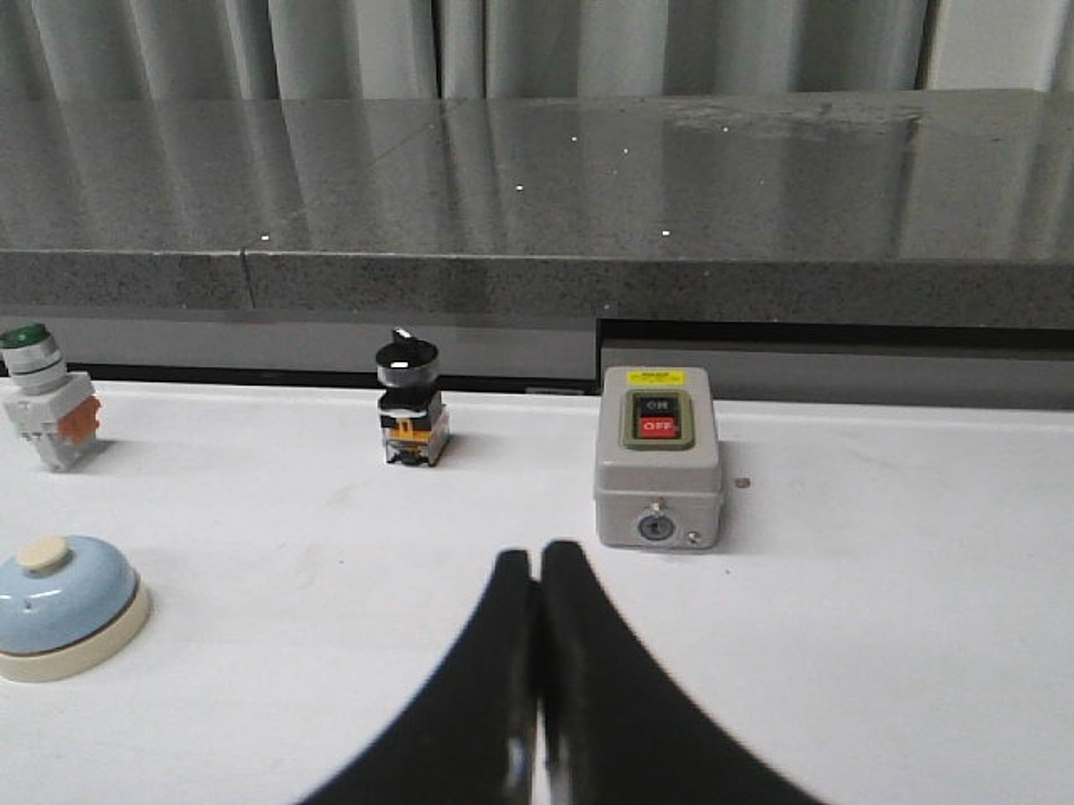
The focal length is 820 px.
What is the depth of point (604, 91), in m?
1.074
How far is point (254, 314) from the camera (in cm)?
54.3
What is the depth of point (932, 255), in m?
0.464
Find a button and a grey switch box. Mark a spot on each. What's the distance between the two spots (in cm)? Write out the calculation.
Button: pixel (650, 426), depth ≈ 39.6 cm
Grey switch box: pixel (658, 482), depth ≈ 37.5 cm
Gap in the image plane ≈ 2.4 cm
Depth gap = 39.6 − 37.5 = 2.1 cm
Straight-line distance = √(gap in the image plane² + depth gap²) = √(2.4² + 2.1²) = 3.2 cm
